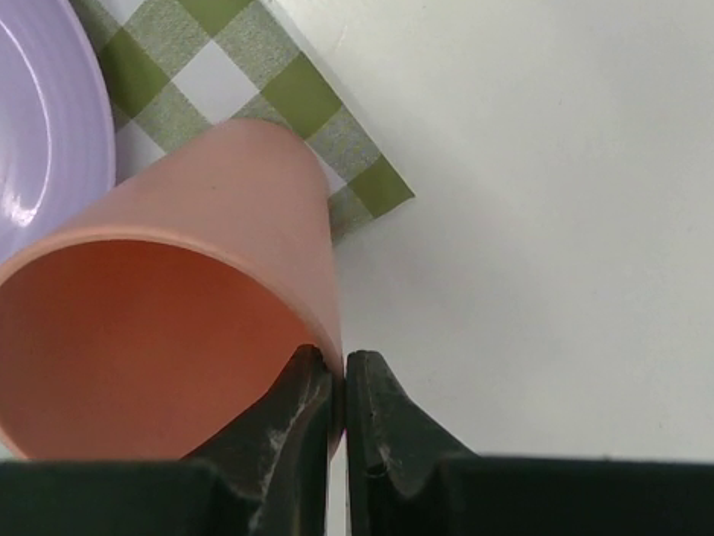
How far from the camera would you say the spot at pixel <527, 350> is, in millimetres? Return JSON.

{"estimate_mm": 298}

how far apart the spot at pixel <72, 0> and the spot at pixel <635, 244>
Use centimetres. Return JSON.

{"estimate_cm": 26.5}

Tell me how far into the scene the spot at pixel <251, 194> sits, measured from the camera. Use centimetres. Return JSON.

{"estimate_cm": 15.1}

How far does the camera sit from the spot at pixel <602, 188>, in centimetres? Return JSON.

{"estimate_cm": 27.8}

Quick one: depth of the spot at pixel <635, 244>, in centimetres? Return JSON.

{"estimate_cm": 28.9}

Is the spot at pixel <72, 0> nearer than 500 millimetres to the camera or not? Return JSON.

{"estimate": true}

